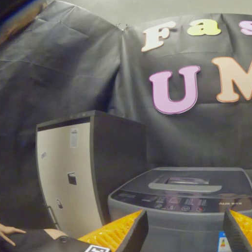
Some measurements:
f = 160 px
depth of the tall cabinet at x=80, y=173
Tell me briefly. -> Approximately 41.2 cm.
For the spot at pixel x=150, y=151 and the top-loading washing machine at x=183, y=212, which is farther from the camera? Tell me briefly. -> the spot at pixel x=150, y=151
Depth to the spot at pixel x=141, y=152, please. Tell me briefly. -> Estimated at 59.6 cm.
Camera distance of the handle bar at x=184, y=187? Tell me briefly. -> 36.1 cm from the camera.
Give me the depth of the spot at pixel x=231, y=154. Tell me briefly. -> Maybe 57.3 cm.
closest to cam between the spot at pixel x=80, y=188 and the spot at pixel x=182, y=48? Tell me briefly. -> The spot at pixel x=80, y=188 sits closer.
